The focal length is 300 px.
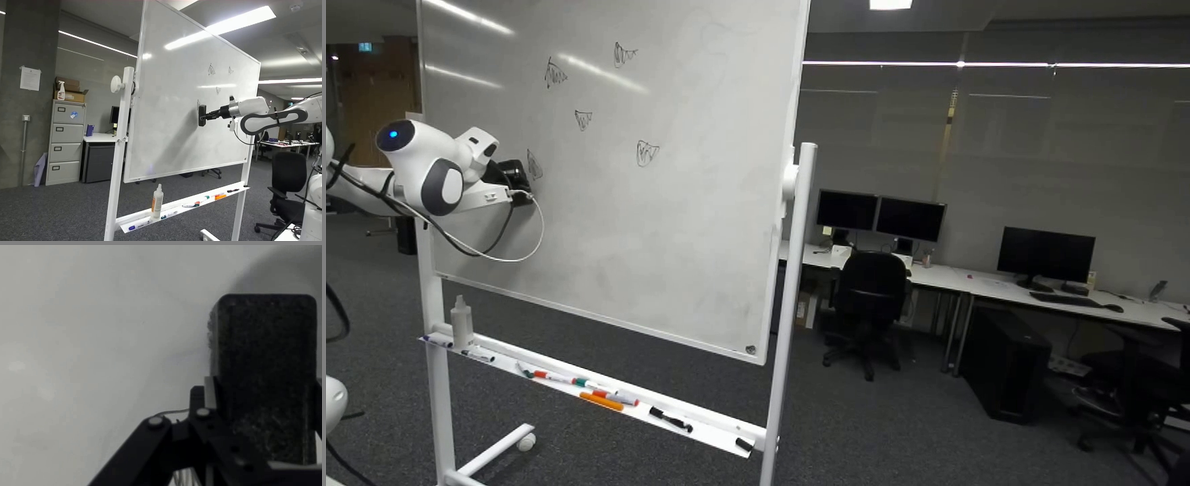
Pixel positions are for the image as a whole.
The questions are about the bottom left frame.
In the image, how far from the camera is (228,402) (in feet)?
0.486

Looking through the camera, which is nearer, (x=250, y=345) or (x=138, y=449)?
(x=138, y=449)

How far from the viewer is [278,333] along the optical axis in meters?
0.145

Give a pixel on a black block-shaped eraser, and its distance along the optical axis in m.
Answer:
[267,349], 0.146 m

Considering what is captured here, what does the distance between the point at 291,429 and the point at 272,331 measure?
5.0 cm

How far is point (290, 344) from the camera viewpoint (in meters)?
0.145

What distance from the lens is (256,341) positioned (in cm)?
14.6

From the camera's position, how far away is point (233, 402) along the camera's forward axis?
14.8cm

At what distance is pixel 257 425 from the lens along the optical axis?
14.7cm

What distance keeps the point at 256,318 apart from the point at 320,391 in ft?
0.158

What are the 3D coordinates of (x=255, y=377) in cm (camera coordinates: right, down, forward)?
(4.7, 0.6, 14.7)

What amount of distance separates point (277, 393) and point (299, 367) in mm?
17

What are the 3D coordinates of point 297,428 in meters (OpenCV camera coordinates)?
(0.068, 0.032, 0.145)

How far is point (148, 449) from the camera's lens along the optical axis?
0.104 m

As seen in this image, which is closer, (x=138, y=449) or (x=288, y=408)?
(x=138, y=449)

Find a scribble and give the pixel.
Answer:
(185, 482)

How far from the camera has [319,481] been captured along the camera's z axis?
0.265ft

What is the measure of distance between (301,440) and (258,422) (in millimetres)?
24
